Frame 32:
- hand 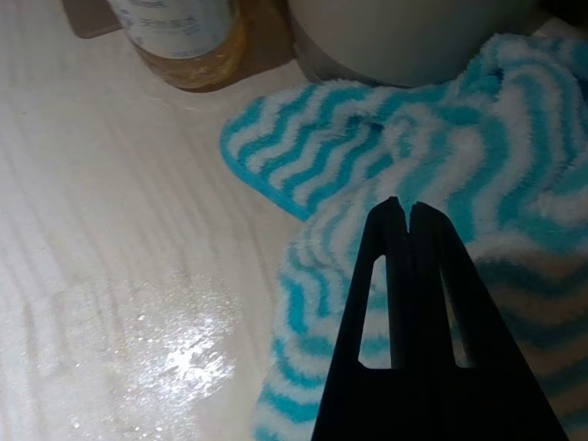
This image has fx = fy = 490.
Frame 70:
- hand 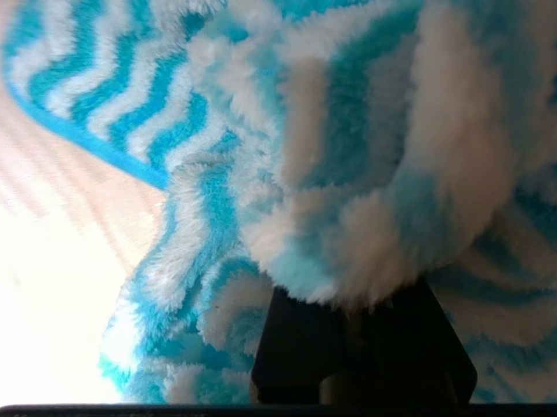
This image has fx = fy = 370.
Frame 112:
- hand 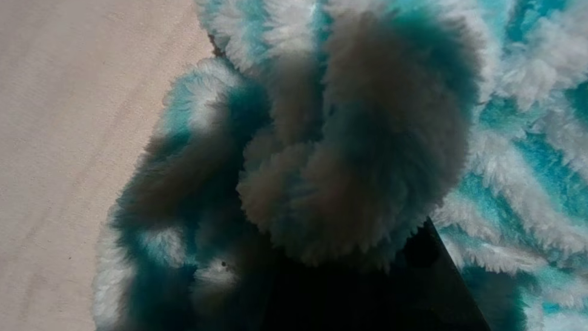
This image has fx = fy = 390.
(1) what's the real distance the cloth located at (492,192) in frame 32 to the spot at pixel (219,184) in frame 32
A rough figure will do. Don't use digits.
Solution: Nineteen centimetres.
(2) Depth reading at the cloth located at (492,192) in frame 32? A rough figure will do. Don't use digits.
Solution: Sixteen centimetres.
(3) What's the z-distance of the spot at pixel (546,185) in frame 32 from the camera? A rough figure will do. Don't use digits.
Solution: Fifteen centimetres.
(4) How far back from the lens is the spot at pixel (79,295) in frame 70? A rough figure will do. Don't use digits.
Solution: Seventeen centimetres.
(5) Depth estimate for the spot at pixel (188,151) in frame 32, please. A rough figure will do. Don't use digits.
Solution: Thirty-two centimetres.
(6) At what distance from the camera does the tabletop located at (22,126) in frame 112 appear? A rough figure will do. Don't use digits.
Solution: Ten centimetres.
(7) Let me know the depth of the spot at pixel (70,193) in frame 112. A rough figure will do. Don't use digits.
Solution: Ten centimetres.
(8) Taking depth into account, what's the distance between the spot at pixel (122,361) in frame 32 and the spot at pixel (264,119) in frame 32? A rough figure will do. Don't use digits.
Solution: Sixteen centimetres.
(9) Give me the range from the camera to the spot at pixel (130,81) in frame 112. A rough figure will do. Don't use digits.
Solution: Ten centimetres.
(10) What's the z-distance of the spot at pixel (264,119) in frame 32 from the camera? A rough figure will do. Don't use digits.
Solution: Thirty centimetres.
